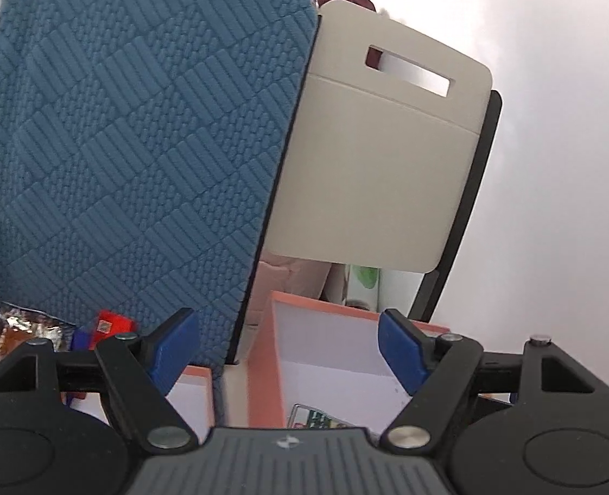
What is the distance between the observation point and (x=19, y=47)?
30.5cm

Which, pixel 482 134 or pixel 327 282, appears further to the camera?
pixel 327 282

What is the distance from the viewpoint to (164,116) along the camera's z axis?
0.38 m

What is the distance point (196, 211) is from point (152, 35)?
0.19m

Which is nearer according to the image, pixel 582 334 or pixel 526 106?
pixel 582 334

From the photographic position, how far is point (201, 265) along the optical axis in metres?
0.46

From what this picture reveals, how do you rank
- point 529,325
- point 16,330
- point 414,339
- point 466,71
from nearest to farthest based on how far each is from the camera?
point 414,339 < point 16,330 < point 466,71 < point 529,325

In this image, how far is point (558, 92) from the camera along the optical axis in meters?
0.59

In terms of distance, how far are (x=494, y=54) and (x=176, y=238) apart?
0.76m

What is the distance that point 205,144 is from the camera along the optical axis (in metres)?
0.40

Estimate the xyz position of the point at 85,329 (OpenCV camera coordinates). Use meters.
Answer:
(-0.279, 0.109, 0.462)

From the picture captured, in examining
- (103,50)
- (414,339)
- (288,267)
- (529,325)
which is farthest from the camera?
(288,267)

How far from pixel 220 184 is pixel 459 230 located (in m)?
0.36

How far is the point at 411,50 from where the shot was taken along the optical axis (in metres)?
0.45

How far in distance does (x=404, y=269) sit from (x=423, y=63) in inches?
11.39

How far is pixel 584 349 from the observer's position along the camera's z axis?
50.6 cm

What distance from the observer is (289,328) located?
54.4 cm

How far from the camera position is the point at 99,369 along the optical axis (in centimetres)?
8.7

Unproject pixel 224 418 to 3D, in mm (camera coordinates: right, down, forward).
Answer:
(-97, 212, 465)

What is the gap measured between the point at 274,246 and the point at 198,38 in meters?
0.27

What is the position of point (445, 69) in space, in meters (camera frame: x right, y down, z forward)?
(0.187, -0.230, 0.476)

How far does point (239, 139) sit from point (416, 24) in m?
0.96

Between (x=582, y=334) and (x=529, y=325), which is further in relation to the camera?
(x=529, y=325)
